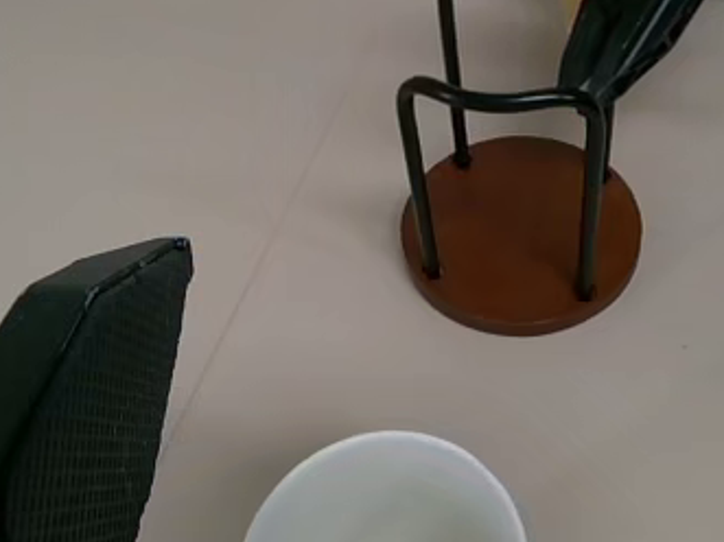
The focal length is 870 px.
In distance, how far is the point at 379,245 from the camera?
390mm

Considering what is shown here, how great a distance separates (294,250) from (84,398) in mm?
327

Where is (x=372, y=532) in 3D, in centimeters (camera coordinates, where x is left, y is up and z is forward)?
(-0.3, -7.9, 26.9)

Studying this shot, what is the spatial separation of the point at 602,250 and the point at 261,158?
18.0cm

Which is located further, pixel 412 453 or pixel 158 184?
pixel 158 184

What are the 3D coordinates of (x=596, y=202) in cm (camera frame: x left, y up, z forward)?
(-8.7, 2.6, 31.9)

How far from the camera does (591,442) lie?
318 mm

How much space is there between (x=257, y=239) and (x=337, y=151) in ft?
0.209

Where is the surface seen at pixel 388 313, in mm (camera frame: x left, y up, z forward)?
(-11, -18, 369)

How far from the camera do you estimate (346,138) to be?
439mm

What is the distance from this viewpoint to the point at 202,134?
0.466 meters

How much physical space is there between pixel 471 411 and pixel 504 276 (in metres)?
0.061

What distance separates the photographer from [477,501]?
242 mm

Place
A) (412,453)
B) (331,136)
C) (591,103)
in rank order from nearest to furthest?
(412,453) < (591,103) < (331,136)

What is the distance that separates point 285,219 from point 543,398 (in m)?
0.151

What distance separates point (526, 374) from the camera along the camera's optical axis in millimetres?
339

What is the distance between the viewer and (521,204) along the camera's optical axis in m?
0.383

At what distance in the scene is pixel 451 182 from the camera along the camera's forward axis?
1.306 ft

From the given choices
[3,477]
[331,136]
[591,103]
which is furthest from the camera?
[331,136]

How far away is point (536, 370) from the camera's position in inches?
13.38

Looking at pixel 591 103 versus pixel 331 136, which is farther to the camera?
pixel 331 136
